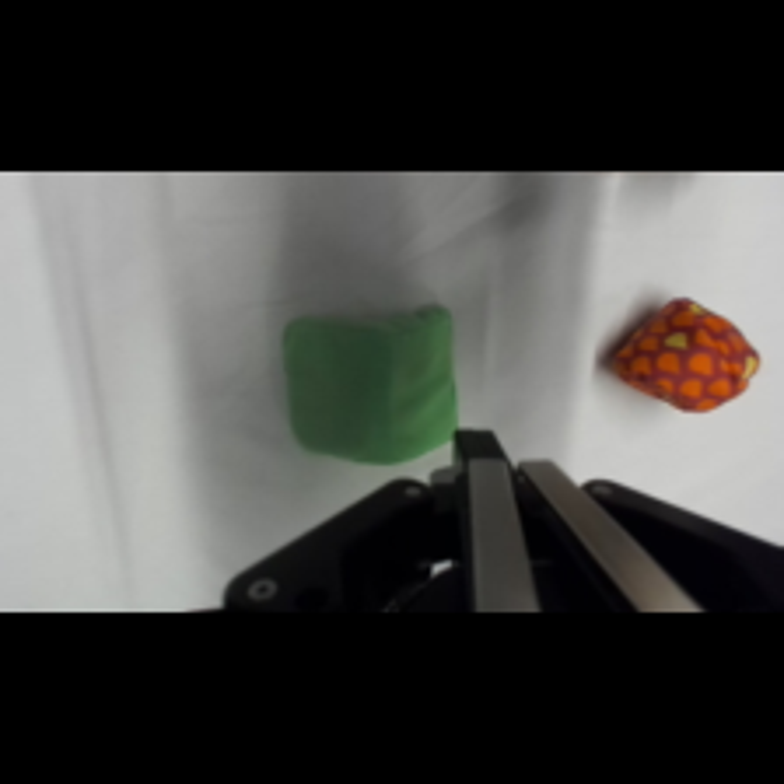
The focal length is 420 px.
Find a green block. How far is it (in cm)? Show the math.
Pixel: (362, 390)
Edge pixels: (288, 396), (452, 383)
Size in pixels = √((452 - 288)² + (396 - 383)²) = 165 px
Actual size ≈ 9.5 cm
Depth = focal length · actual size / size in pixels = 420 · 9.5 / 165 = 24.2 cm
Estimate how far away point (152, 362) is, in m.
0.23
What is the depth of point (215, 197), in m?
0.22
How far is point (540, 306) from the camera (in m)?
0.26
